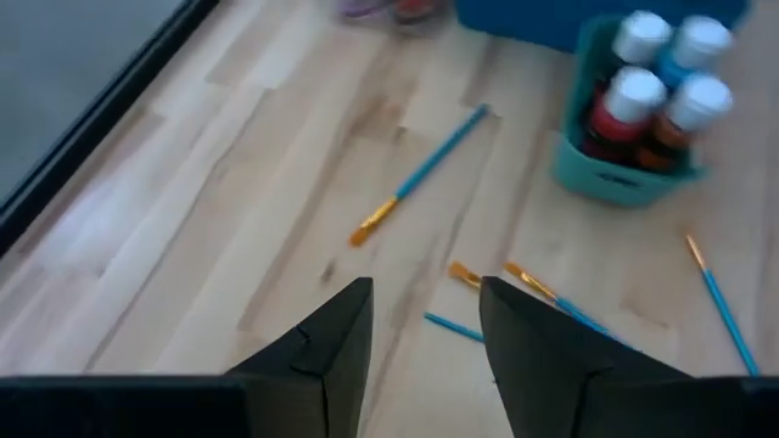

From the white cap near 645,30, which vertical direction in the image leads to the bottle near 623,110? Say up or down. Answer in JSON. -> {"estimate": "down"}
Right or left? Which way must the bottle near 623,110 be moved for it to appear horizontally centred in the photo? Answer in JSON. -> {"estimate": "left"}
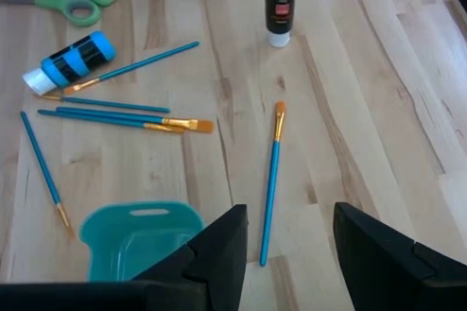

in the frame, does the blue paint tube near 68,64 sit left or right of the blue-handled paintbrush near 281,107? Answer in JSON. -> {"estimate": "left"}
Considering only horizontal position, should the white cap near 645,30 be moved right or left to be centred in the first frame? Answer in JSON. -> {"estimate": "left"}
